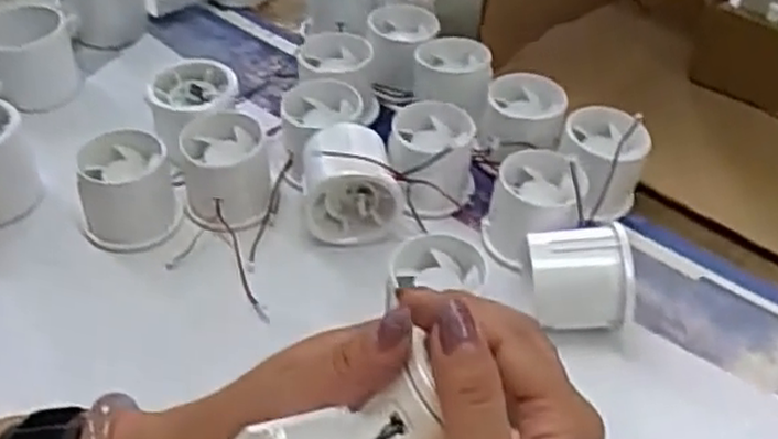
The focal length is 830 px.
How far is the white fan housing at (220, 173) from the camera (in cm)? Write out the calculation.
Edges: (223, 110), (223, 230)
Actual size ≈ 7.2 cm
Apparent size = 230 − 110 = 120 px
Distance = focal length × actual size ÷ apparent size = 830 × 7.2 ÷ 120 = 49.8 cm
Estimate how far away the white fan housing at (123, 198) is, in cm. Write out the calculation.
Edges: (129, 129), (129, 253)
Actual size ≈ 7.3 cm
Apparent size = 253 − 129 = 124 px
Distance = focal length × actual size ÷ apparent size = 830 × 7.3 ÷ 124 = 48.9 cm
